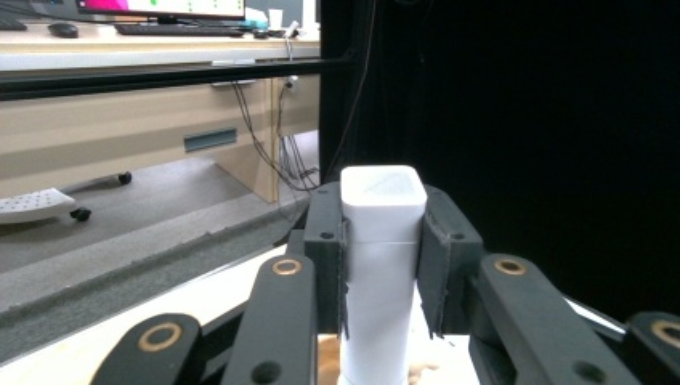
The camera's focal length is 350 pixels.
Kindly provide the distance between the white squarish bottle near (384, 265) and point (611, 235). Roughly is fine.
Roughly 112 centimetres.
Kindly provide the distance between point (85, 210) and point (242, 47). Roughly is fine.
Roughly 97 centimetres.
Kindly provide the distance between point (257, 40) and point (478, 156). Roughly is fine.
Roughly 92 centimetres.
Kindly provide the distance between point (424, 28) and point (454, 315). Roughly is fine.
Roughly 132 centimetres.
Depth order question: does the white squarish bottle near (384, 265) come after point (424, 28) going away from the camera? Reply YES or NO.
NO
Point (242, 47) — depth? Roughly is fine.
127 centimetres, roughly.
